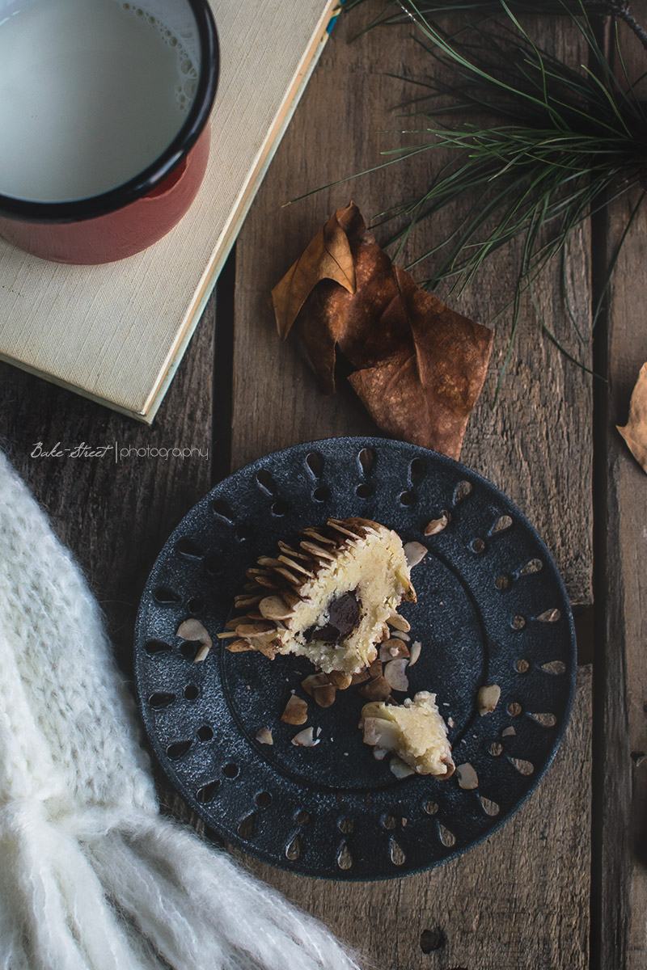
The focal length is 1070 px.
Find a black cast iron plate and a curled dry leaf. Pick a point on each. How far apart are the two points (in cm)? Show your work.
Black cast iron plate: pixel (449, 620), depth ≈ 42.2 cm
Curled dry leaf: pixel (384, 335), depth ≈ 42.6 cm
Offset across the image ≈ 11.6 cm
Depth offset = 42.6 − 42.2 = 0.4 cm
Distance = √(offset across the image² + depth offset²) = √(11.6² + 0.4²) = 11.6 cm
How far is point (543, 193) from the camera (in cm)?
43.7
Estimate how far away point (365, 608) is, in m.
0.40
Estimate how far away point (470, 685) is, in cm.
42.0
